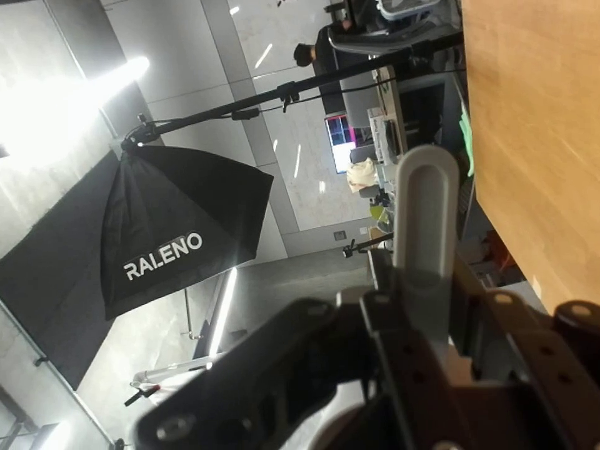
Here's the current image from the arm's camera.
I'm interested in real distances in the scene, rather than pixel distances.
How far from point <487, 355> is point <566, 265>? 0.38 m
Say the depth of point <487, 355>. 0.12 m
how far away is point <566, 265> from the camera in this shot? 0.43 m
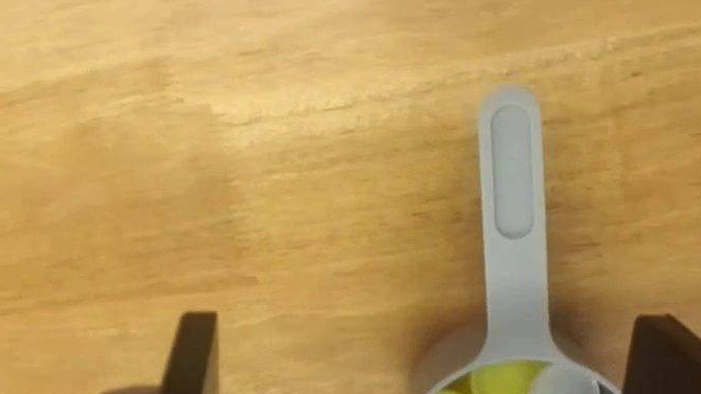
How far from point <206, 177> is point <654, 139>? 0.17 m
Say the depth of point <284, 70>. 0.30 m
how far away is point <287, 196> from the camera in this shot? 0.31 m
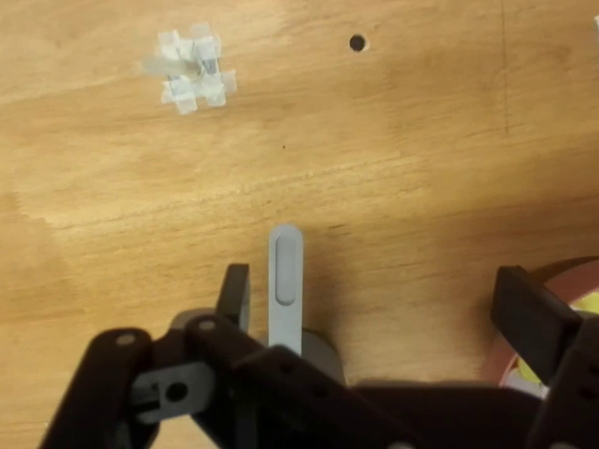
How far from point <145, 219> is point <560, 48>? 0.27 m
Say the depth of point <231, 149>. 0.29 m
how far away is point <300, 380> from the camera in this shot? 0.09 m
